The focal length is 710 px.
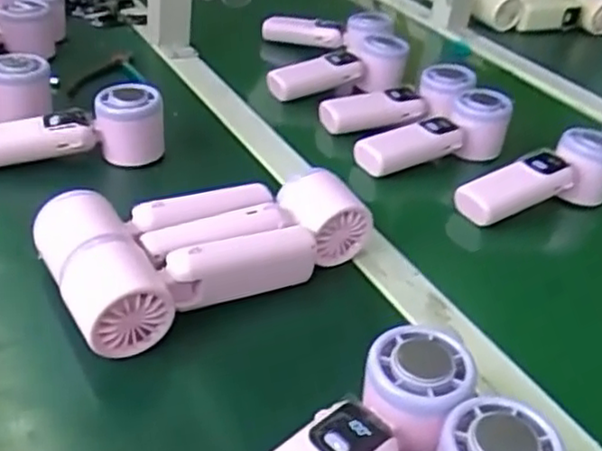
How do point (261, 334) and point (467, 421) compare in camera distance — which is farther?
point (261, 334)

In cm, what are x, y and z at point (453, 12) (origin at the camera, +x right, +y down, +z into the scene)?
(21.6, -30.3, 101.6)

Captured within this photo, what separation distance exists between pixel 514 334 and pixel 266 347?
0.32m

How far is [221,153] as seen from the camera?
680 mm

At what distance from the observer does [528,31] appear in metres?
1.07

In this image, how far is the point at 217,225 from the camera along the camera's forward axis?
18.73 inches

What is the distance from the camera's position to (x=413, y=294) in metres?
0.51

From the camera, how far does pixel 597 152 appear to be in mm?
639

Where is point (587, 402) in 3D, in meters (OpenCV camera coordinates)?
(0.295, 0.183, 0.747)

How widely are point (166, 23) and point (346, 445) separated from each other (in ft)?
2.12

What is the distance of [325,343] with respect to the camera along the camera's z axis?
1.675 feet

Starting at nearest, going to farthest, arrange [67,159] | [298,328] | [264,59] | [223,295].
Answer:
[223,295], [298,328], [67,159], [264,59]

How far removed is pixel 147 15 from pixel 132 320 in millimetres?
584

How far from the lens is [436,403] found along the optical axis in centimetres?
35.8

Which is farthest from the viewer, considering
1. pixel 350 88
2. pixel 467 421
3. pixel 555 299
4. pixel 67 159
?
pixel 350 88

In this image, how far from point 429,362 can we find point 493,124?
1.230 feet

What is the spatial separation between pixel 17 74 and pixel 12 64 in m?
0.01

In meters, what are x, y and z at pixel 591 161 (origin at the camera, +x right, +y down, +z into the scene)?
(0.257, -0.057, 0.640)

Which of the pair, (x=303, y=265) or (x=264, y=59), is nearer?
(x=303, y=265)

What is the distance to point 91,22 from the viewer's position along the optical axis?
2.977 feet

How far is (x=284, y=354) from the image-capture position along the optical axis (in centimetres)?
50.0

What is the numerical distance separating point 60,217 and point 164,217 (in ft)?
0.23

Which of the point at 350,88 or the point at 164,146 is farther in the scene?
the point at 350,88
